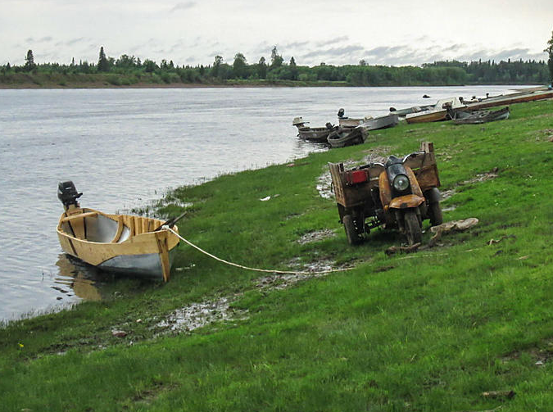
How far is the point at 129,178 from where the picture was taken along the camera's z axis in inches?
1606

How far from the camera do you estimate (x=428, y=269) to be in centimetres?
1250

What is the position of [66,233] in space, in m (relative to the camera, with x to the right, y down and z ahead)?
(-7.48, 0.96, 23.87)

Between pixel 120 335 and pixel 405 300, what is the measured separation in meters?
5.86

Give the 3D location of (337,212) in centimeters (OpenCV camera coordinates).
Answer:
(196, 21, 2188)

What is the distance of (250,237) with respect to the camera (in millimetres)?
20960

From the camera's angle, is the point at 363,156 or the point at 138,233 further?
the point at 363,156

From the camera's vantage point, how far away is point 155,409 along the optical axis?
850 cm

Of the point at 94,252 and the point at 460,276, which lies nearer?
the point at 460,276

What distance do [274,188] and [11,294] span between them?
1386cm

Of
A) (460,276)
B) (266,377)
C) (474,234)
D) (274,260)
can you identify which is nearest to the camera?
(266,377)

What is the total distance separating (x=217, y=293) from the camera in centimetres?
1570

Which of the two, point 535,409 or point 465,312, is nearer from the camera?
point 535,409

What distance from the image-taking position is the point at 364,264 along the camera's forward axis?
14.5 metres

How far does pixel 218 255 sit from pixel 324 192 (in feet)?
28.0

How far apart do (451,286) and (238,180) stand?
24.5 meters

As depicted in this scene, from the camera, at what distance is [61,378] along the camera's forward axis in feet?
34.6

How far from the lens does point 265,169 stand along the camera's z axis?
126 feet

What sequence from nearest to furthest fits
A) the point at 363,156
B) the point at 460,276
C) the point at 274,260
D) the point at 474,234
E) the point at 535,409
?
the point at 535,409, the point at 460,276, the point at 474,234, the point at 274,260, the point at 363,156

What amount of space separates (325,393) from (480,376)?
5.77 ft

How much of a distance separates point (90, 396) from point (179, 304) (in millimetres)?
5947

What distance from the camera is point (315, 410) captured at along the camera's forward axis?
7675 mm

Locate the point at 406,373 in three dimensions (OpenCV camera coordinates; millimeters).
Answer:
(1541, 1988, 8079)
